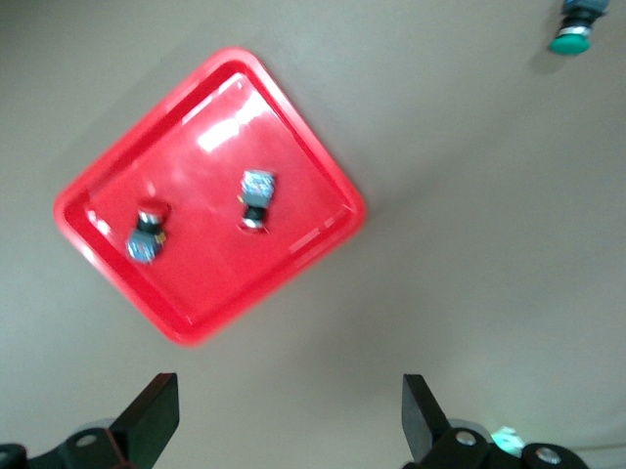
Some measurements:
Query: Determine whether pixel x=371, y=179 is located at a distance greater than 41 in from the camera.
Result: Nope
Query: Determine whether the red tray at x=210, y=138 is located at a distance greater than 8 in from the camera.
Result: Yep
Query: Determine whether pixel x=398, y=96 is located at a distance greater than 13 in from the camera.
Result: Yep
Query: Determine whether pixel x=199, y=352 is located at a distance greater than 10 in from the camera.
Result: Yep
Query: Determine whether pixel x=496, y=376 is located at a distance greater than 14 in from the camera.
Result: Yep
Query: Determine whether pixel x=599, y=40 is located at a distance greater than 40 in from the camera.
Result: Nope
